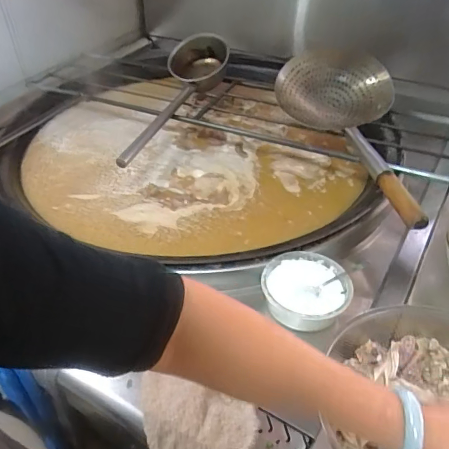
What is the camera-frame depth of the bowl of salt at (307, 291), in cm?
66.7
